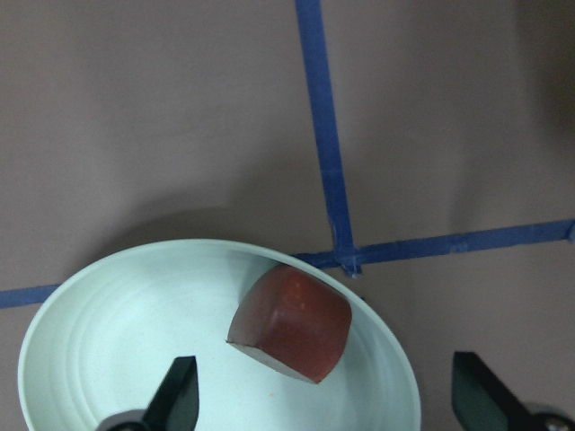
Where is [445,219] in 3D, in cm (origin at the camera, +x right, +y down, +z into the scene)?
(7.2, 0.1, 19.3)

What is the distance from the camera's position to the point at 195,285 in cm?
20.4

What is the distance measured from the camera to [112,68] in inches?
6.99

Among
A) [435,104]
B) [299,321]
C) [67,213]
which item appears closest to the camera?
[299,321]

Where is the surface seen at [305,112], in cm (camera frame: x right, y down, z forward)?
(0.7, -4.5, 18.0)

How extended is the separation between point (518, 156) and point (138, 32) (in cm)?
17.0

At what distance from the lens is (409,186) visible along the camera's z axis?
189 mm

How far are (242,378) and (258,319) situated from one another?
7.8cm

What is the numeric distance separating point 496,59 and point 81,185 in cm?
19.0

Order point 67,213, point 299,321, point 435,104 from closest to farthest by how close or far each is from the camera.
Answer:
point 299,321 → point 435,104 → point 67,213

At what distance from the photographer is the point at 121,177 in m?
0.19

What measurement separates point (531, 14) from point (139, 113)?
166 mm

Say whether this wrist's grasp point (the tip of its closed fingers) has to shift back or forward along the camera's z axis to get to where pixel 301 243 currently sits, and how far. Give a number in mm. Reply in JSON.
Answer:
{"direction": "forward", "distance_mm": 40}

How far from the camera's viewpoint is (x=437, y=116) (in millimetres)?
178

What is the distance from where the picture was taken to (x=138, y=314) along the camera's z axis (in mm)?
211

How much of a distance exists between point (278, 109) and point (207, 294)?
96 mm

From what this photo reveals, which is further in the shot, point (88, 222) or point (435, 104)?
point (88, 222)

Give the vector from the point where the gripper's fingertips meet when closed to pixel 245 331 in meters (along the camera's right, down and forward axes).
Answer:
(-0.030, -0.011, 0.007)

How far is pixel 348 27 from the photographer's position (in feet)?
0.55

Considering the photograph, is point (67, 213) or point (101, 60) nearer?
point (101, 60)

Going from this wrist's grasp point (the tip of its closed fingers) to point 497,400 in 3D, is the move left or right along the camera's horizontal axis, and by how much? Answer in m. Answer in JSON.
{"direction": "right", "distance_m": 0.045}

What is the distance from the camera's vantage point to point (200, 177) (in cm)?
19.1

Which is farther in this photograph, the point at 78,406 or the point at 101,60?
the point at 78,406

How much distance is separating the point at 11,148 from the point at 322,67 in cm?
14.6

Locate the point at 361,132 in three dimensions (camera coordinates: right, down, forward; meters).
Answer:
(0.031, -0.037, 0.181)

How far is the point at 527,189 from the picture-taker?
186 millimetres

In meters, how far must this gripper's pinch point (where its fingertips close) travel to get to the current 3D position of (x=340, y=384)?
0.07
